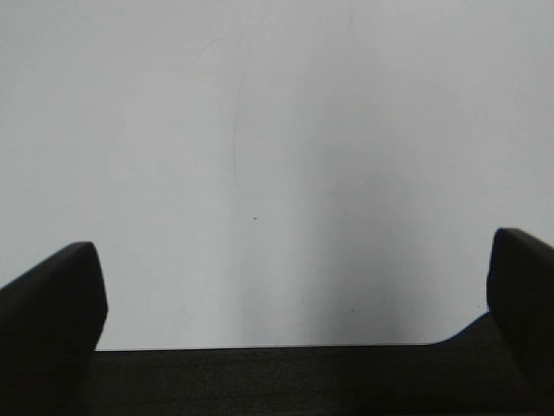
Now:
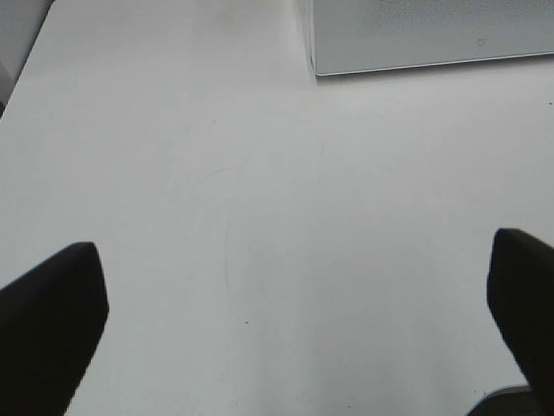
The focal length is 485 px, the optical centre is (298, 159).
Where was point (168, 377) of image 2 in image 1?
[176, 267]
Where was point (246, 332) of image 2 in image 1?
[257, 229]
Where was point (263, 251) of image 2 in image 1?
[277, 141]
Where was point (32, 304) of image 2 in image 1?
on the gripper
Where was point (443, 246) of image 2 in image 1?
[475, 152]
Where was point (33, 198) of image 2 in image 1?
[10, 50]
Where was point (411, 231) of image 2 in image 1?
[443, 130]
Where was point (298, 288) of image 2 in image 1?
[313, 186]
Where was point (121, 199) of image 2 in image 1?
[114, 61]
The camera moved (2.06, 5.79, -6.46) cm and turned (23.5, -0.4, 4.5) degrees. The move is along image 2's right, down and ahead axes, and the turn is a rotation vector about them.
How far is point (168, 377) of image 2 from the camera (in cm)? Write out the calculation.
Same point in image 1: (176, 267)
Lens distortion: small
Corrected for the turn = (176, 267) rotated by (-23.5, 0.4, -4.5) degrees = (174, 524)
Parallax in y = 524 - 377 = 147 px
Pixels from centre = 524 - 159 = 365 px
Depth = (focal length * move down - pixels from centre * move ahead) / parallax = (485 * 5.79 - 365 * (-6.46)) / 147 = (2808.15 - (-2357.9)) / 147 = 5166.05 / 147 = 35.1 cm
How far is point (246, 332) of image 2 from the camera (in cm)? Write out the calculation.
Same point in image 1: (257, 229)
Lens distortion: small
Corrected for the turn = (257, 229) rotated by (-23.5, 0.4, -4.5) degrees = (269, 462)
Parallax in y = 462 - 332 = 130 px
Pixels from centre = 462 - 159 = 303 px
Depth = (focal length * move down - pixels from centre * move ahead) / parallax = (485 * 5.79 - 303 * (-6.46)) / 130 = (2808.15 - (-1957.38)) / 130 = 4765.53 / 130 = 36.7 cm
